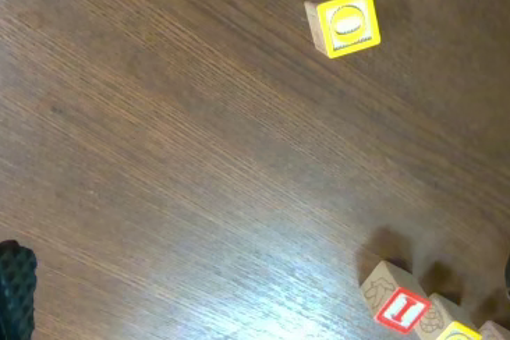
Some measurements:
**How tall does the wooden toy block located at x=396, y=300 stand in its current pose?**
31 mm

